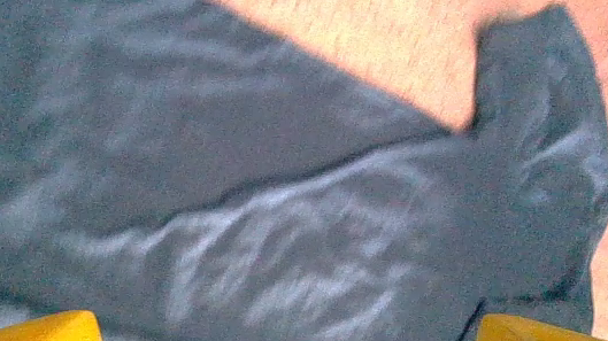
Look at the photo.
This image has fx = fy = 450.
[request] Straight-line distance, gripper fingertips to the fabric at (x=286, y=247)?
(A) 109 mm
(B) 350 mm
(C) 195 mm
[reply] C
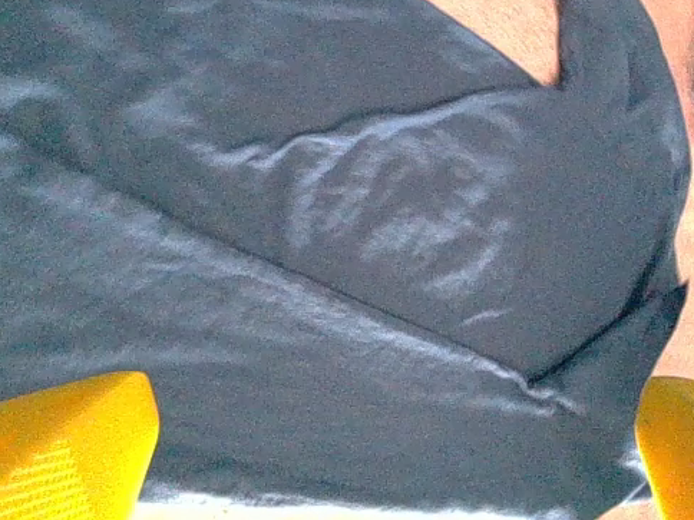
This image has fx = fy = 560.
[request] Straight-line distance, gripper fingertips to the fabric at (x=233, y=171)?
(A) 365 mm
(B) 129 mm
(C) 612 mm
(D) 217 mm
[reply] D
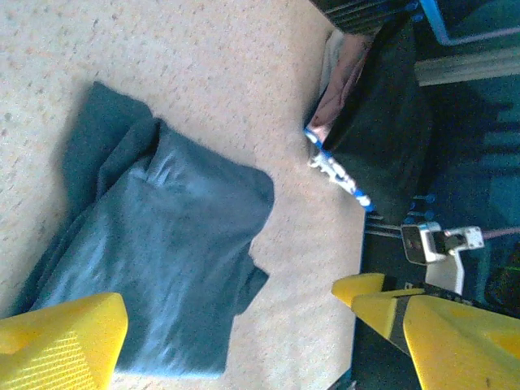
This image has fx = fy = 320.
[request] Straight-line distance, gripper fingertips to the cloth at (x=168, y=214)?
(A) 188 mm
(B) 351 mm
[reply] A
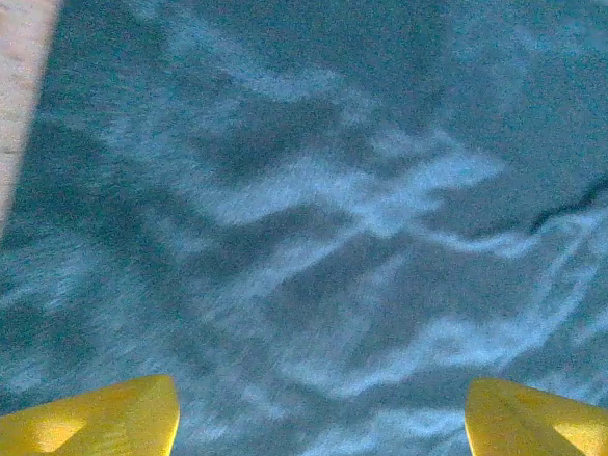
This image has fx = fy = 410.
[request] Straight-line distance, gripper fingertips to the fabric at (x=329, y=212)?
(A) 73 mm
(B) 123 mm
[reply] A
